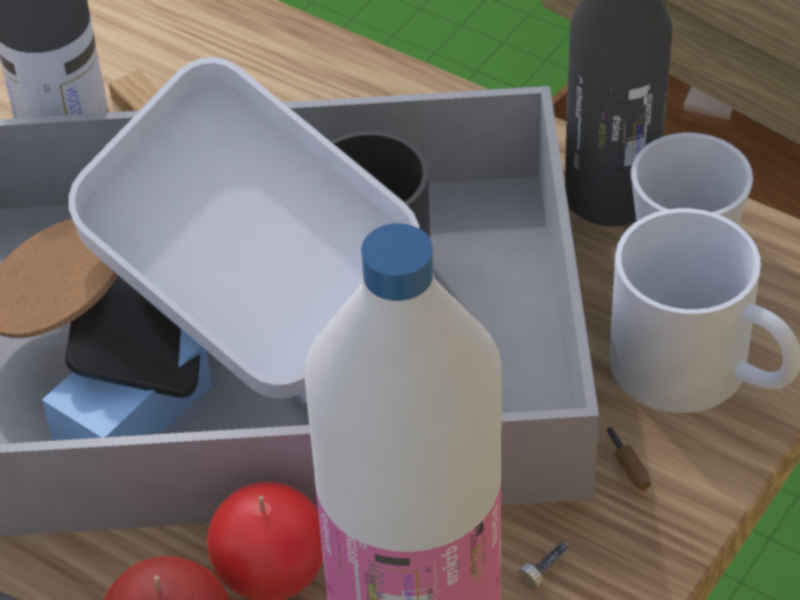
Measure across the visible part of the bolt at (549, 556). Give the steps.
True size ≈ 3.3 cm
Opposite edges: (523, 583), (564, 542)
Apparent size = √((564 - 523)² + (583 - 542)²) = 58 px
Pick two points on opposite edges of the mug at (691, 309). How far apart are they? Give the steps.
True size ≈ 11.6 cm
Opposite edges: (663, 211), (718, 404)
Apparent size = √((718 - 663)² + (404 - 211)²) = 201 px
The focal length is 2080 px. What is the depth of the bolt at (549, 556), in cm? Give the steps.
Depth = focal length × true size / apparent size = 2080 × 3.3 / 58 = 118.3 cm
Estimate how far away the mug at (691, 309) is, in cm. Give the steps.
Depth = focal length × true size / apparent size = 2080 × 11.6 / 201 = 120.0 cm
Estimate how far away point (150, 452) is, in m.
1.109
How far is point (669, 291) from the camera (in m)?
1.238
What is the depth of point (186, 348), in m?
1.191
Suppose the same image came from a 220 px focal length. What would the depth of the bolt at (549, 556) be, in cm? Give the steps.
Depth = focal length × true size / apparent size = 220 × 3.3 / 58 = 12.5 cm
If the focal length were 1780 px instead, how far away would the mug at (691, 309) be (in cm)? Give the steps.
Depth = focal length × true size / apparent size = 1780 × 11.6 / 201 = 102.7 cm
